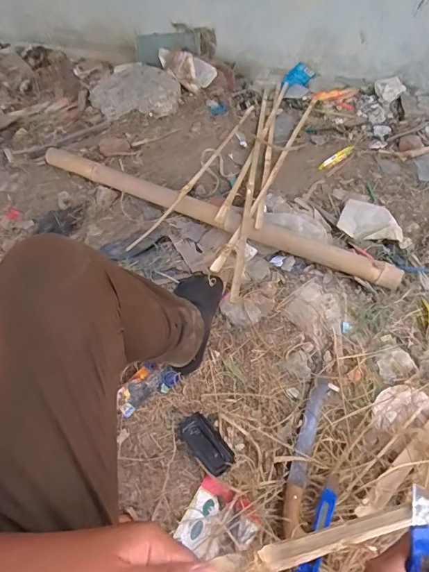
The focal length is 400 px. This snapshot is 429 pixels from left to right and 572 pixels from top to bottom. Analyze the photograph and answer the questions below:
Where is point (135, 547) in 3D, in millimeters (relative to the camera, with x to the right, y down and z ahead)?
(-54, 179, 275)

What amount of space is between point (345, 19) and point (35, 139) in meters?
0.98

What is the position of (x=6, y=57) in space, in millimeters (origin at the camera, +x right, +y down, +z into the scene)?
(-798, -875, 1545)

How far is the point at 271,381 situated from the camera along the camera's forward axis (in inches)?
30.95

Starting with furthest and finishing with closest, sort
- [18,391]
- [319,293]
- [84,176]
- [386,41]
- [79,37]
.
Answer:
[79,37] → [386,41] → [84,176] → [319,293] → [18,391]

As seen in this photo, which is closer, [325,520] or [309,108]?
[325,520]

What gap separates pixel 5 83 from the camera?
1390 millimetres

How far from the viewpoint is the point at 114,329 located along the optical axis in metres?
0.41

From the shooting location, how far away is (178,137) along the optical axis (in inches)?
47.18

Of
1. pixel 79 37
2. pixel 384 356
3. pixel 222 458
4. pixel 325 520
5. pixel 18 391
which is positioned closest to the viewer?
pixel 18 391

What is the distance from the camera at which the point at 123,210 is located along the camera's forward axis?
1.03 m

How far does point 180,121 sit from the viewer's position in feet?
4.07

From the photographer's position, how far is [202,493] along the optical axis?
67.1cm

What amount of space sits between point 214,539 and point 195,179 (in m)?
0.80

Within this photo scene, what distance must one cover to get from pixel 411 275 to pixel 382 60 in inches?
29.65

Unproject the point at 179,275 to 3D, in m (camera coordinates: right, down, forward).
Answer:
(-0.081, -0.023, 0.925)

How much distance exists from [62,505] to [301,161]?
1.03m

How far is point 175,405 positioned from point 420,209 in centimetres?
78.7

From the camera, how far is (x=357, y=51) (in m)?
1.24

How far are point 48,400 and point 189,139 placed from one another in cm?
99.9

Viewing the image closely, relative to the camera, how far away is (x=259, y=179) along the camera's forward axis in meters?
1.07

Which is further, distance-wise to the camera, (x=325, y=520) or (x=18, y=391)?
(x=325, y=520)

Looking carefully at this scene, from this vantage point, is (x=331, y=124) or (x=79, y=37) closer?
(x=331, y=124)
